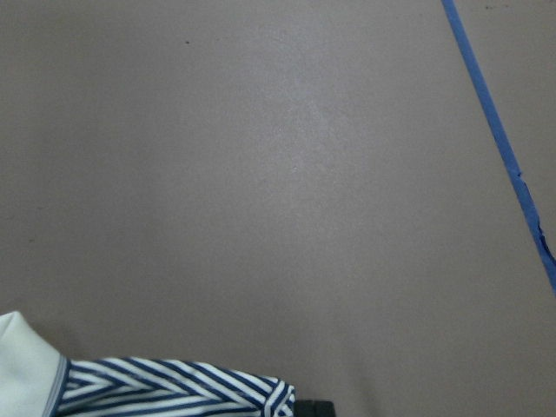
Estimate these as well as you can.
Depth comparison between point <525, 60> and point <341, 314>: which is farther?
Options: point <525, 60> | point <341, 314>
point <525, 60>
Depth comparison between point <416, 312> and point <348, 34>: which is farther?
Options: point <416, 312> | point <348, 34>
point <348, 34>
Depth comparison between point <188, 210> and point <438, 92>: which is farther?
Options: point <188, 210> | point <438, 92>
point <438, 92>
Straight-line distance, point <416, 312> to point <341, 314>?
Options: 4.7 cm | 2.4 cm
4.7 cm
